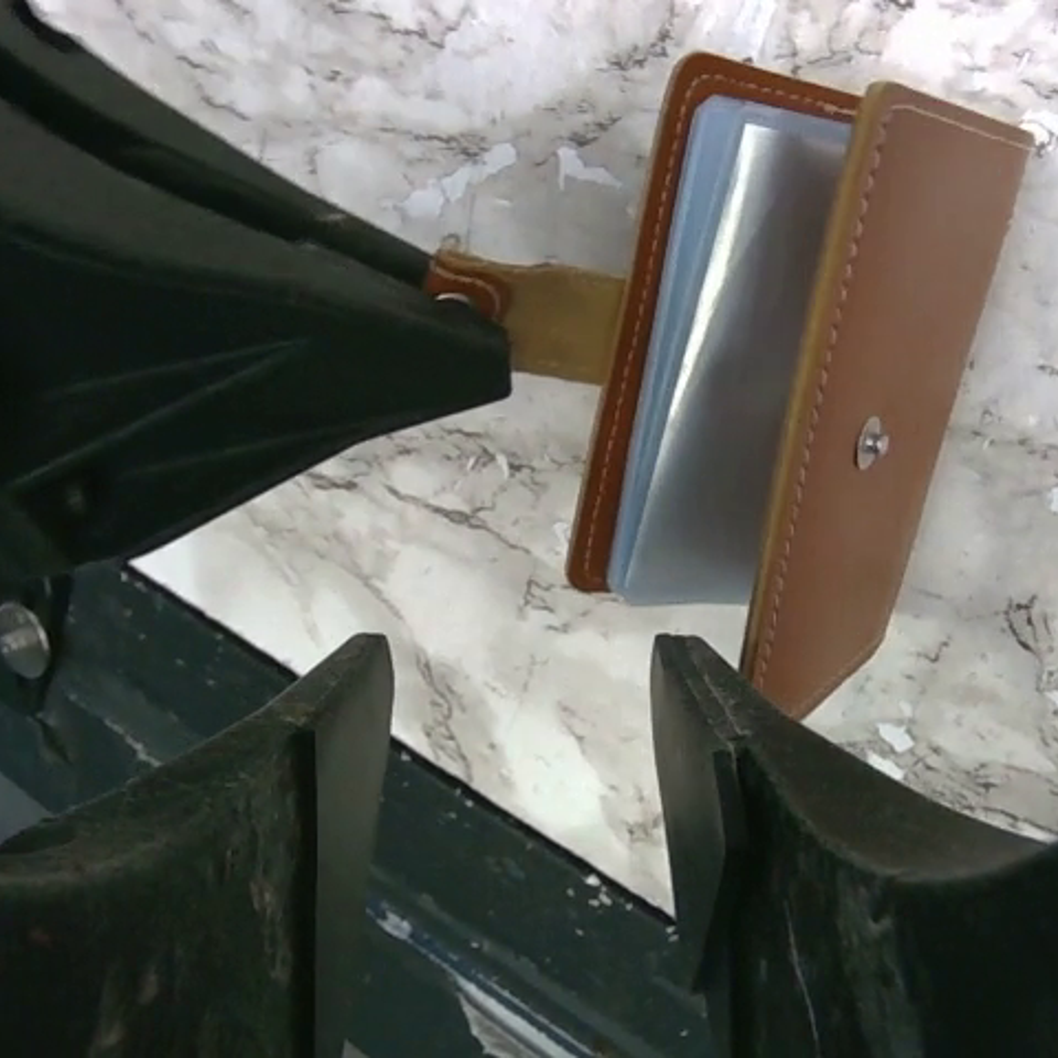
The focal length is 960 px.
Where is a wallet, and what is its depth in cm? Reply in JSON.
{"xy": [776, 340], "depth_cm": 17.5}
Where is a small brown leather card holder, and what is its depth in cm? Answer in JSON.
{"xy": [926, 188], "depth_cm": 14.5}
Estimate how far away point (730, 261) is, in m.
0.166
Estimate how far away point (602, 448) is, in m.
0.188
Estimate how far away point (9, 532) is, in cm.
13.7
